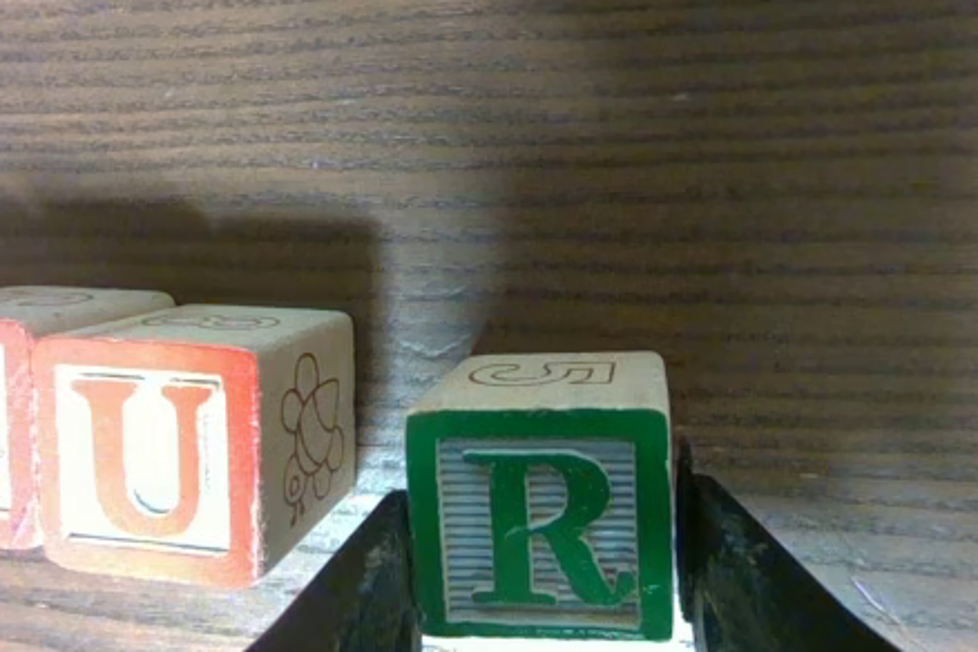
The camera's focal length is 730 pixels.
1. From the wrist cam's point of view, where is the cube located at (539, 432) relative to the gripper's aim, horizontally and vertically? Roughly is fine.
right 1 millimeter, up 23 millimeters
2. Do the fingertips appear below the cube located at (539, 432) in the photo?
yes
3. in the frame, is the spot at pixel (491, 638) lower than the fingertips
yes
